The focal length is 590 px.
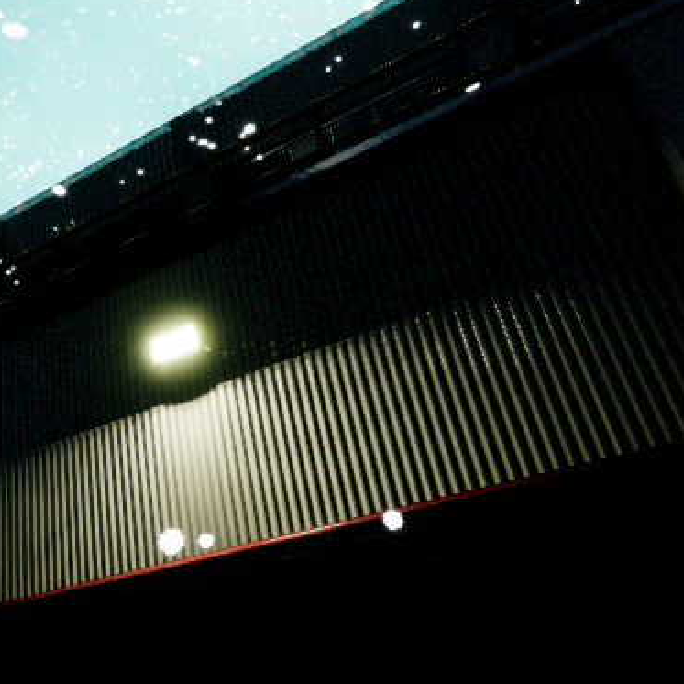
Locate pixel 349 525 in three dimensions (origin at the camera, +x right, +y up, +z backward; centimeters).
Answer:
(3, -118, -384)

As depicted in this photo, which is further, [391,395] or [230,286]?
[230,286]

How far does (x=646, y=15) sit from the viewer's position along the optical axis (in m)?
3.74

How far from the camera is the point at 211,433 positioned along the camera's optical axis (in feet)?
14.3

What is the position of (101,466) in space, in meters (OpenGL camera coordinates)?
(-1.97, -1.02, -4.66)

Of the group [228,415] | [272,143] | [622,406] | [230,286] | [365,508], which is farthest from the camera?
[272,143]

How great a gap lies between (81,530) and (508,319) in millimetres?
3624

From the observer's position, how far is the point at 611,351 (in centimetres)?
358

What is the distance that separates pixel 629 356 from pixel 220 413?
272 centimetres

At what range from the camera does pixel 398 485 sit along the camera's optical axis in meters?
3.80

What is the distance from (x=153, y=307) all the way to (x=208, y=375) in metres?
0.89

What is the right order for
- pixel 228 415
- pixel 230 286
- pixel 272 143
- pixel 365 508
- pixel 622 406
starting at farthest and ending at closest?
1. pixel 272 143
2. pixel 230 286
3. pixel 228 415
4. pixel 365 508
5. pixel 622 406

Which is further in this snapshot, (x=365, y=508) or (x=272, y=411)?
(x=272, y=411)

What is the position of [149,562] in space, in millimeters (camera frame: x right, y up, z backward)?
(-1439, -1636, -4279)

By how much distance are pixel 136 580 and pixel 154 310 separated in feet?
6.99

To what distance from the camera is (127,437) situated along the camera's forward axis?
15.2ft

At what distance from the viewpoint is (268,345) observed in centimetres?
440

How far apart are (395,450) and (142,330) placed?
95.2 inches

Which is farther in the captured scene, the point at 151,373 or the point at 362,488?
the point at 151,373

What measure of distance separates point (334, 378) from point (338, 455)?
0.53m

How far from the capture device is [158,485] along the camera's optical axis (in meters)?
4.42

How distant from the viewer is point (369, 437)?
3944 millimetres

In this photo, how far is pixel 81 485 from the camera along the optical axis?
468 centimetres
